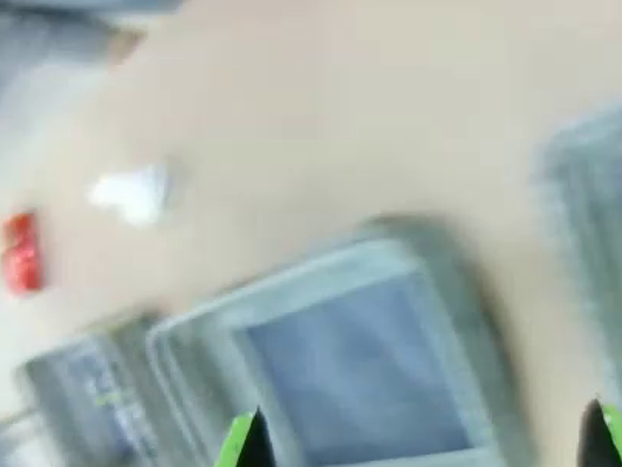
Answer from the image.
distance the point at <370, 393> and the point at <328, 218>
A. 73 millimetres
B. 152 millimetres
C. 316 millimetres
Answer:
B. 152 millimetres
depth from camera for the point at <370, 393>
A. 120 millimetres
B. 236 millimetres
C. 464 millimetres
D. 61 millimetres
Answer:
C. 464 millimetres
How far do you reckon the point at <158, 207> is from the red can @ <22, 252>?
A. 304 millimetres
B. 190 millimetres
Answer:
A. 304 millimetres
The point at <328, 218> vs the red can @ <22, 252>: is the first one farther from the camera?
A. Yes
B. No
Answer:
B. No
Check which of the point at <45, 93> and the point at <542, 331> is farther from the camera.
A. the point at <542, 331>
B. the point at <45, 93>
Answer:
B. the point at <45, 93>
